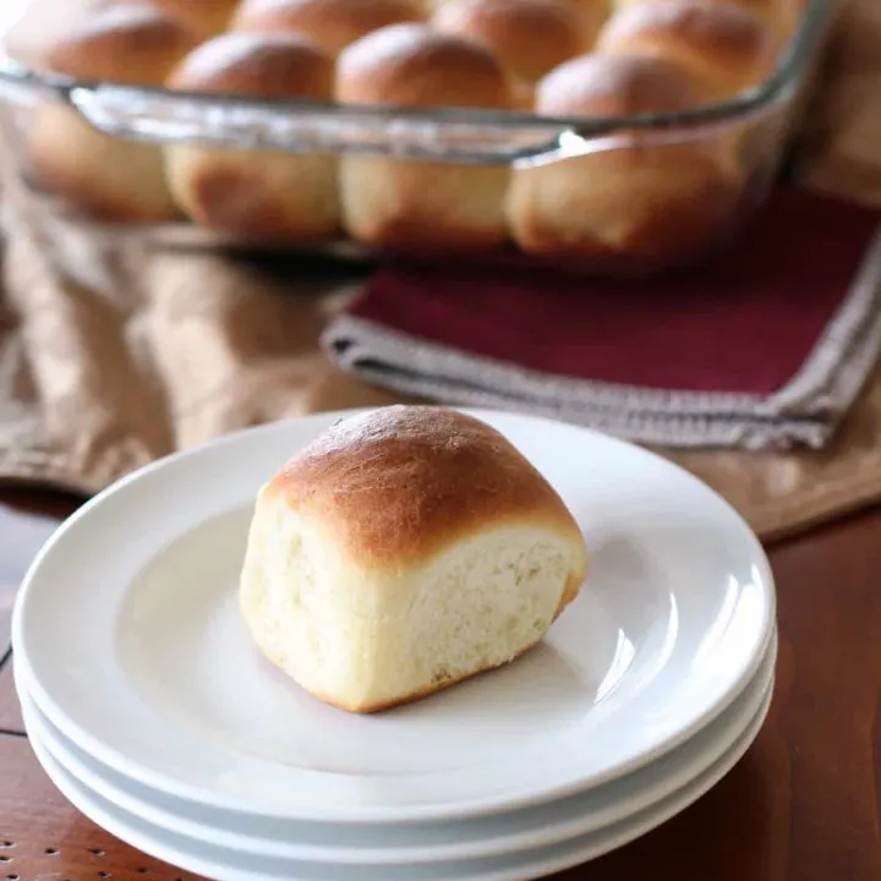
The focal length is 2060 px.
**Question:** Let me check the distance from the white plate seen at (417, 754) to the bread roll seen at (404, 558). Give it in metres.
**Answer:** 0.041 m.

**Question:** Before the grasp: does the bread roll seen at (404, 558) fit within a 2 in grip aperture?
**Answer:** No.

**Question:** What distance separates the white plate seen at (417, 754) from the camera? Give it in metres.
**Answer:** 0.426 m.

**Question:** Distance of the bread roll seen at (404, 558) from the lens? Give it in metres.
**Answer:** 0.436 m.

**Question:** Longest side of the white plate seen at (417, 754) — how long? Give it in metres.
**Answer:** 0.163 m.

